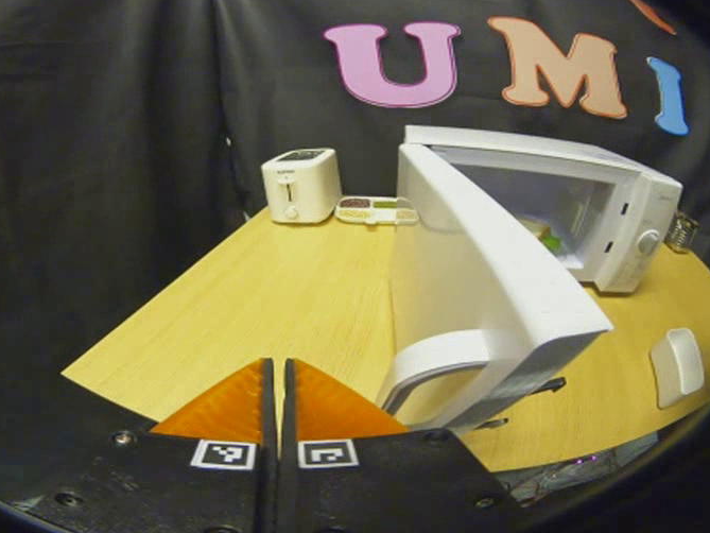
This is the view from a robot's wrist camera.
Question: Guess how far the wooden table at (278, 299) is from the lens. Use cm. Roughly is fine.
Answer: 47 cm

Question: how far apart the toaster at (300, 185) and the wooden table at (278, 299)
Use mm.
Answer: 295 mm

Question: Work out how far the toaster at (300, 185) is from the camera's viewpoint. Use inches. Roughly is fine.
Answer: 25 in

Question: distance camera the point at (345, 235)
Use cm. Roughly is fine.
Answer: 66 cm

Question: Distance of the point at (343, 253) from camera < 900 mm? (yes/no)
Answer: yes

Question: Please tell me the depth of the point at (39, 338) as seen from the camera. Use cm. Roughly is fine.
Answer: 43 cm

